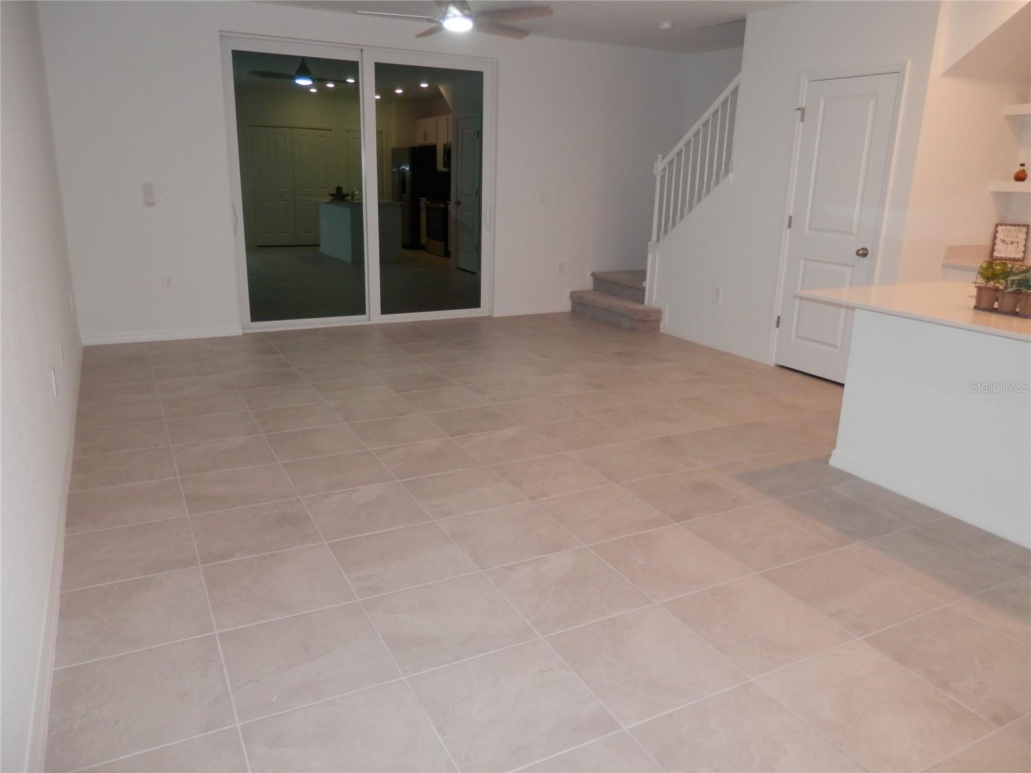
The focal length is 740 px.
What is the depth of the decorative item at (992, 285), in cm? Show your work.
Edge pixels: (996, 260), (981, 310)
Actual size ~ 25.2 cm
Apparent size = sqrt((996 - 981)**2 + (310 - 260)**2) = 52 px
Depth = focal length * actual size / apparent size = 740 * 25.2 / 52 = 358.6 cm
